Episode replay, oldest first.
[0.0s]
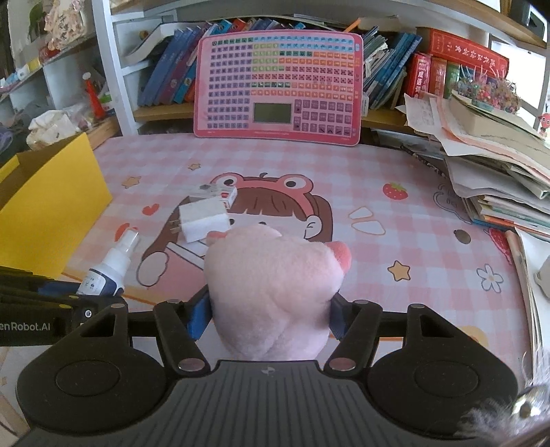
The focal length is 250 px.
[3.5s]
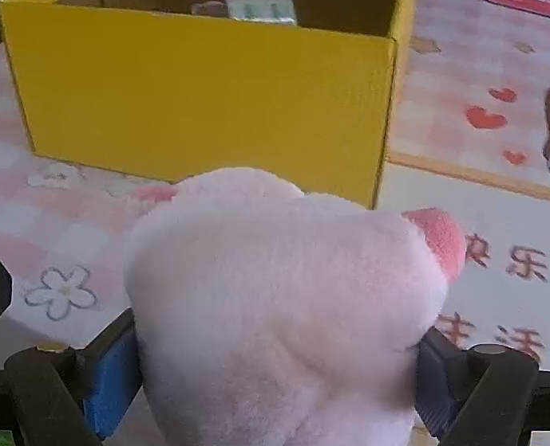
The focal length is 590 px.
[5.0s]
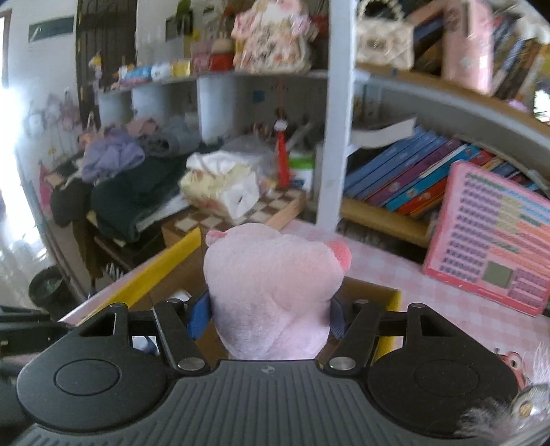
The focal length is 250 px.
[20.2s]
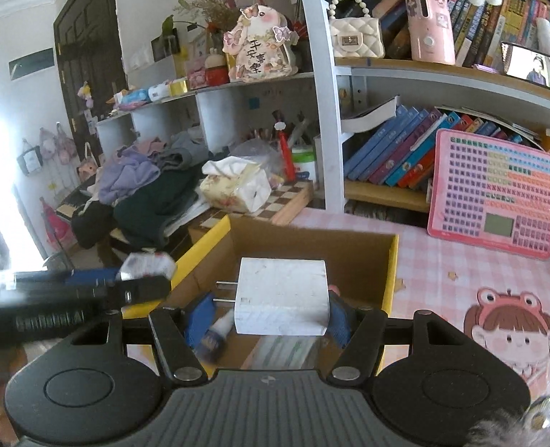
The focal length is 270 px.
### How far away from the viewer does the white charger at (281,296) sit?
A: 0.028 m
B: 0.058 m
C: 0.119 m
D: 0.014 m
C: 0.119 m

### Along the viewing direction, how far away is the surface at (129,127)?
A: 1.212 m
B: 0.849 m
A: 1.212 m

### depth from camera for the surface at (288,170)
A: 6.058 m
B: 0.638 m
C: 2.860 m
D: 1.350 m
B: 0.638 m

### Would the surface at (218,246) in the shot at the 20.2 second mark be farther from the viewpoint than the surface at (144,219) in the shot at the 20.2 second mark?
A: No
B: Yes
A: No

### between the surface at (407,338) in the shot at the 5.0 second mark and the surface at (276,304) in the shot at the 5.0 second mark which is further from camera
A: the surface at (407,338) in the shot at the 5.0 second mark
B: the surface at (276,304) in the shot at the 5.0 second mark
B: the surface at (276,304) in the shot at the 5.0 second mark

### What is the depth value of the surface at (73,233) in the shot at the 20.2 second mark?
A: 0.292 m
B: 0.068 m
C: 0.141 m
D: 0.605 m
D: 0.605 m

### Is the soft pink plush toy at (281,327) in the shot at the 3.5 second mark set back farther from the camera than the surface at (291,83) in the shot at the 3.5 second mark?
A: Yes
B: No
B: No

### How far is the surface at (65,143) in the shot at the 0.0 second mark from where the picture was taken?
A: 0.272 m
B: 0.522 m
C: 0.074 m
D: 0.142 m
A: 0.272 m

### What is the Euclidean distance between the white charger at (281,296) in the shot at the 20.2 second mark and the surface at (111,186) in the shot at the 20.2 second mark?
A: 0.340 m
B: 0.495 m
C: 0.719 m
C: 0.719 m

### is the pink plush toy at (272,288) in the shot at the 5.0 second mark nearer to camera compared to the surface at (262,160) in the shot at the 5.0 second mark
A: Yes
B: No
A: Yes

